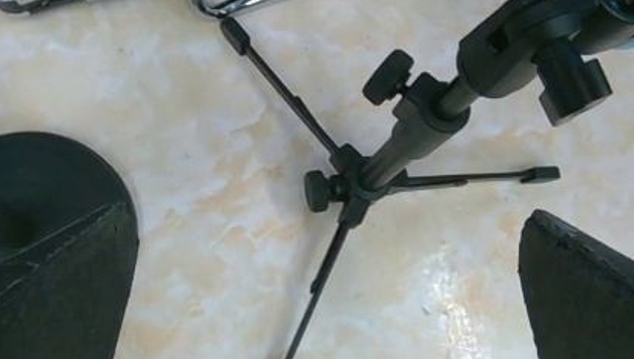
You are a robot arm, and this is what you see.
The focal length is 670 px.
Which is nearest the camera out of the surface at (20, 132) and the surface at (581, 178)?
the surface at (20, 132)
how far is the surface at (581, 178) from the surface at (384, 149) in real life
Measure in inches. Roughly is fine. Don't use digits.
seven inches
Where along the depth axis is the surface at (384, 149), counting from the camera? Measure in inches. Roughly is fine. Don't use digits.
eleven inches
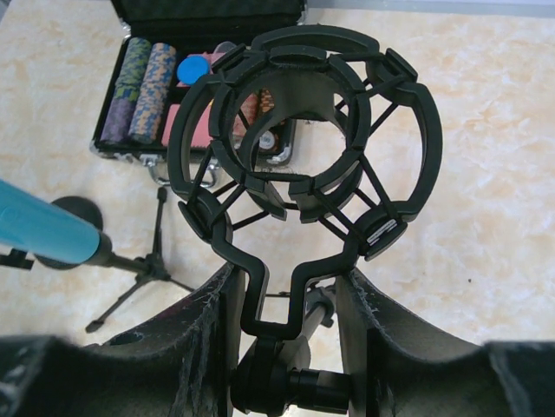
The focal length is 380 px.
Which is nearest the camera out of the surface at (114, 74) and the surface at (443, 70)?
the surface at (443, 70)
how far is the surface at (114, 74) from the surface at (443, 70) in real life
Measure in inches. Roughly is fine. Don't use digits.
nineteen inches
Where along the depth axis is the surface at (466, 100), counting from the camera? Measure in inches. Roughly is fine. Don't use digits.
nineteen inches
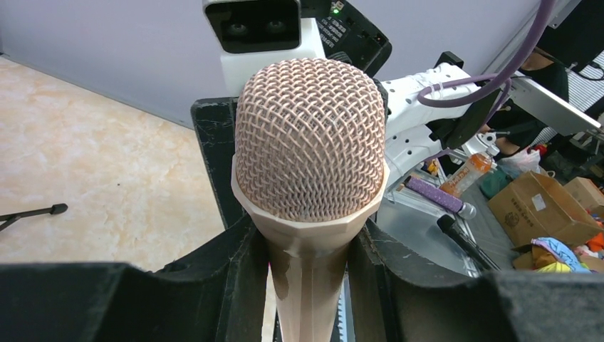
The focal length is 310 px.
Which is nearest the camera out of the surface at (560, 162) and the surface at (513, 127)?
the surface at (513, 127)
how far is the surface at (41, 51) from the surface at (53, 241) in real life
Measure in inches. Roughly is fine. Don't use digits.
twenty inches
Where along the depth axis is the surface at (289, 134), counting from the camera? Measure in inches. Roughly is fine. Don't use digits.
three inches
